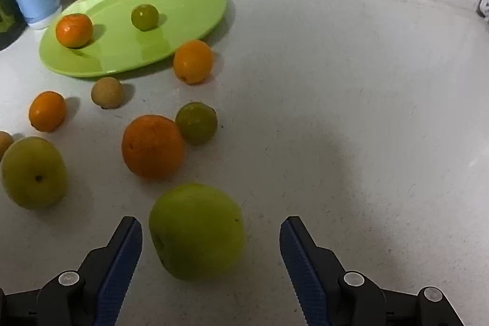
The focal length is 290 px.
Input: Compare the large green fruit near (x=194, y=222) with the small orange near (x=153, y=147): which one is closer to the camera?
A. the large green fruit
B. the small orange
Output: A
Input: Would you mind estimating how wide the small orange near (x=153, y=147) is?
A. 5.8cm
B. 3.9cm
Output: B
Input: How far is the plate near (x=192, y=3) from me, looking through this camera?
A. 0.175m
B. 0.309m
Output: B
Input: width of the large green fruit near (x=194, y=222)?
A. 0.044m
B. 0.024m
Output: A
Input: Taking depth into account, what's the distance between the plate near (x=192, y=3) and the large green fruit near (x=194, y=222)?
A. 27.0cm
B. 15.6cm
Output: A
